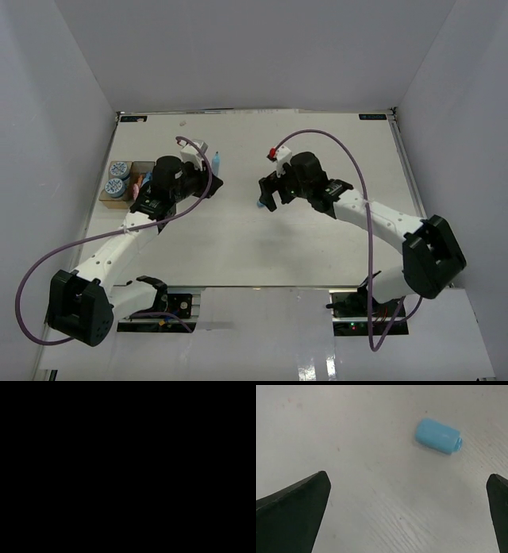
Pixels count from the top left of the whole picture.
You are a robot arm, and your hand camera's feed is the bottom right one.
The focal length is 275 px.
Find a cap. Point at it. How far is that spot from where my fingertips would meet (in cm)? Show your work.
Where the fingertips would meet: at (407, 479), depth ≈ 14.9 cm
Cap: at (439, 435), depth ≈ 26.0 cm
Ahead = object depth − fingertip depth = 26.0 − 14.9 = 11.1 cm
Right of the fingertips ≈ 2.6 cm
Down from the fingertips ≈ -2.9 cm
Distance = √(ahead² + right² + down²) = √(11.1² + 2.6² + (-2.9)²) = 11.8 cm
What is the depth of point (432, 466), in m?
0.276
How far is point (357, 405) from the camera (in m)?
0.291
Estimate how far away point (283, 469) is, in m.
0.297
